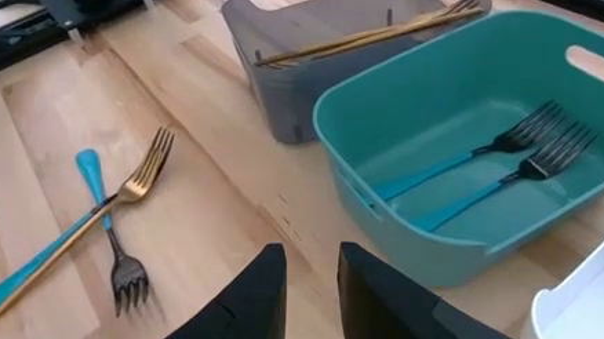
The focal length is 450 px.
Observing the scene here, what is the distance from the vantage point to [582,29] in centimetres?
32.4

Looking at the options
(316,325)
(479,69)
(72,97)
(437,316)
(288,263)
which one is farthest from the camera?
(72,97)

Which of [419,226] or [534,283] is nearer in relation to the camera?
[534,283]

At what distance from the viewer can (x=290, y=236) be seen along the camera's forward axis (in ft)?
1.076

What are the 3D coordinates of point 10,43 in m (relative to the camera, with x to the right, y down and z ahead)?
(-0.362, -0.157, 0.534)

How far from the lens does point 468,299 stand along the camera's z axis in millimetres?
283

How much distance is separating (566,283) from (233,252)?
0.205m

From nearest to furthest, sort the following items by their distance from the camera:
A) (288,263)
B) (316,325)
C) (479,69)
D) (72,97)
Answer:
(316,325)
(288,263)
(479,69)
(72,97)

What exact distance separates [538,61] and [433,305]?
340mm

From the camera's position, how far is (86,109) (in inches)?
18.18

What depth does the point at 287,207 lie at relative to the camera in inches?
13.63

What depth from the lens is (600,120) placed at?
331 millimetres

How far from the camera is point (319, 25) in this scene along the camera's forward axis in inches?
20.27

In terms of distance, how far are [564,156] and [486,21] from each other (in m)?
0.117

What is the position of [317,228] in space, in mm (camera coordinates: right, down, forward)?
(11, 43, 330)

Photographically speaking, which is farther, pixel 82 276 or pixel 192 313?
pixel 82 276

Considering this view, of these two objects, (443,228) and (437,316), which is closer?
(437,316)

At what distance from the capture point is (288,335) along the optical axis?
0.277m

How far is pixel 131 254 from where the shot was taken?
33.0 centimetres

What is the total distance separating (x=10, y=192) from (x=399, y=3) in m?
0.421

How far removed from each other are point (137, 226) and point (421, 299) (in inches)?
12.30

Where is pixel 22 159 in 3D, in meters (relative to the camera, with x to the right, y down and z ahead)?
(-0.273, -0.010, 0.419)

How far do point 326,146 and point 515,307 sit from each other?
0.151 meters
